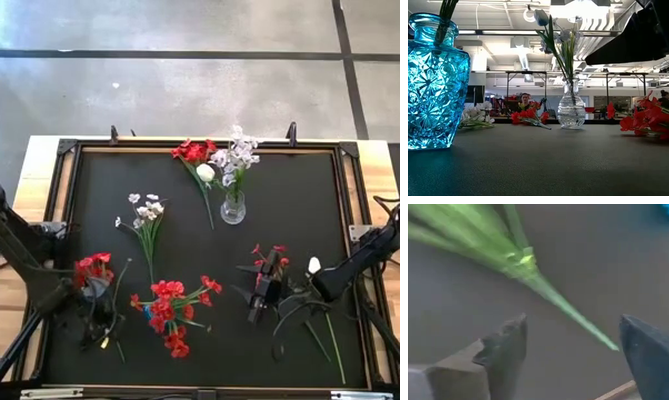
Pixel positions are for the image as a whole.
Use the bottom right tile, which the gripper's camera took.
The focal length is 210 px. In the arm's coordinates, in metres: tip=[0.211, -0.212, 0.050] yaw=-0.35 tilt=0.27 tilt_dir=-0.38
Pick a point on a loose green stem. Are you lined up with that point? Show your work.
Loose green stem: pixel (562, 306)
Where the gripper would land: (547, 284)
Error right in the image ≈ 0.013 m
Error up in the image ≈ -0.022 m
Image right, in the arm's axes = (cos(yaw), sin(yaw)) = (cos(-0.35), sin(-0.35)) = (0.939, -0.343)
Image up, in the arm's axes = (-sin(yaw), cos(yaw)) = (0.343, 0.939)
Move = error right × image right + error up × image up = 0.013 × (0.939, -0.343) + (-0.022) × (0.343, 0.939) = (0.005, -0.025) m
New position = tip + move = (0.211, -0.212) + (0.005, -0.025) = (0.216, -0.237) m
Distance to move = √(0.005² + (-0.025)²) = 0.025 m
Lined up (within 0.02 m)? 0.025 ≥ 0.02, so no
